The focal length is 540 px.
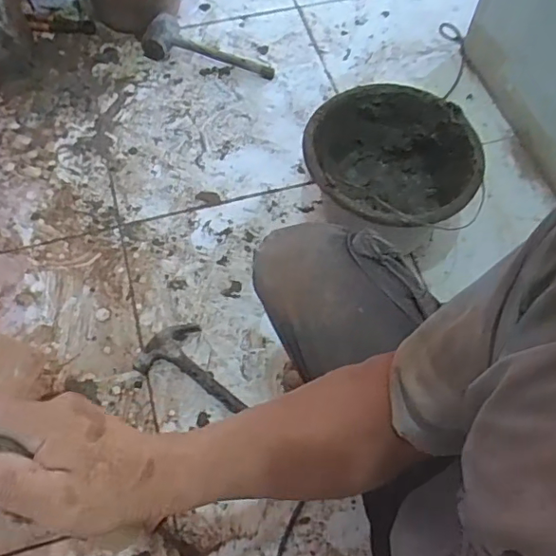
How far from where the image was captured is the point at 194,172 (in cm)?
107.0

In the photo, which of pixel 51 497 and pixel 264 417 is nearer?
pixel 51 497

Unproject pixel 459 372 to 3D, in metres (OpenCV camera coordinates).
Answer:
(0.112, 0.058, 0.333)

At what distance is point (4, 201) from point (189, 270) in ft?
1.294

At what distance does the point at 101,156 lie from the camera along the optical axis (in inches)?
42.77

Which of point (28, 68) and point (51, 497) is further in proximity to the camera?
point (28, 68)

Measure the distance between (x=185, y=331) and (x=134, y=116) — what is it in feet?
1.685

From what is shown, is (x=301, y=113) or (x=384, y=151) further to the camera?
(x=301, y=113)

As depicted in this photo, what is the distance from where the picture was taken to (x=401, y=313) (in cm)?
49.7

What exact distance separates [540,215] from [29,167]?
39.18 inches

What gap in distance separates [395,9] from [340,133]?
551mm

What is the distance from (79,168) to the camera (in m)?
1.075

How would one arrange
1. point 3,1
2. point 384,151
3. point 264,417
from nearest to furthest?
point 264,417
point 384,151
point 3,1

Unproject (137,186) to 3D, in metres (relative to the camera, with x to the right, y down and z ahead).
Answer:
(-0.275, -0.178, 1.055)

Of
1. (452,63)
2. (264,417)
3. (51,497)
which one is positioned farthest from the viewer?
(452,63)

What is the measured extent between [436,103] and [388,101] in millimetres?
82

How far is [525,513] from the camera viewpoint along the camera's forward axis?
0.246 meters

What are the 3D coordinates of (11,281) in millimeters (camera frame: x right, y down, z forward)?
(-471, 6, 959)

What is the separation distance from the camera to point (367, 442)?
37.5 centimetres

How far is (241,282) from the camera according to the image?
961mm

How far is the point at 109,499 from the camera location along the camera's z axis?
0.954 ft

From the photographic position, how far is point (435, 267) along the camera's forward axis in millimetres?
976

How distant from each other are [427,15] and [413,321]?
104.3 centimetres
